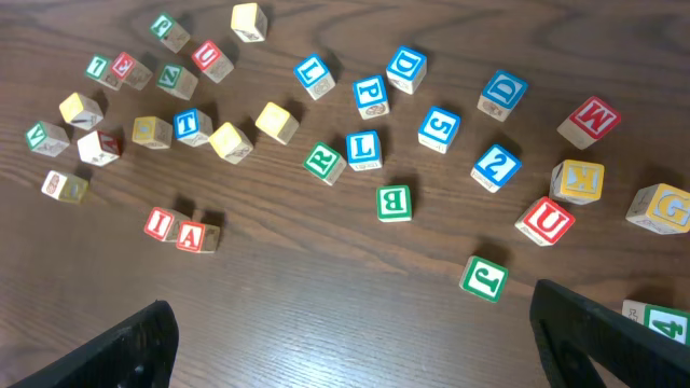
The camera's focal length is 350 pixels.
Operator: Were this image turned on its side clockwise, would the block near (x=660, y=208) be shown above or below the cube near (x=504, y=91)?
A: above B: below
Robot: B: below
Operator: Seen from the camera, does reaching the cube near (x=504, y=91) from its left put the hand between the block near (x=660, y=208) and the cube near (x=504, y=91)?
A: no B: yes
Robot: A: no
